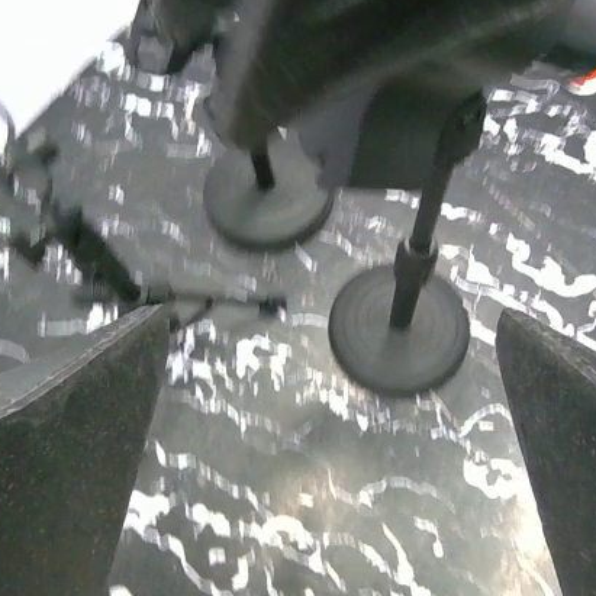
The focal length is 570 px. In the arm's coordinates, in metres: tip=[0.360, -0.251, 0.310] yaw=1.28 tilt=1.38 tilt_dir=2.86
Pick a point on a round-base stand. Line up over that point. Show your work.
Round-base stand: at (393, 363)
Going straight down, the gripper lands at: (343, 477)
Offset right in the image ≈ 0.039 m
Offset up in the image ≈ 0.084 m
Image right, in the arm's axes = (cos(yaw), sin(yaw)) = (cos(1.28), sin(1.28)) = (0.287, 0.958)
Image up, in the arm's axes = (-sin(yaw), cos(yaw)) = (-0.958, 0.287)
Move = offset right × image right + offset up × image up = 0.039 × (0.287, 0.958) + 0.084 × (-0.958, 0.287) = (-0.069, 0.061) m
Target = tip + move = (0.360, -0.251) + (-0.069, 0.061) = (0.291, -0.190) m
Distance to move = √((-0.069)² + 0.061²) = 0.092 m
Already lined up (within 0.02 m)? 0.092 ≥ 0.02, so no
